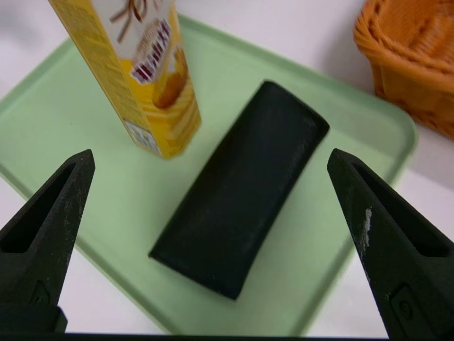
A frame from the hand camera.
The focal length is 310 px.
A grasp on the black pouch requires a jaw opening of about seven centimetres.
Weighing the box against the black pouch for camera distance, the nearer is the box.
From the lens, the green tray is about thirty-four centimetres away.
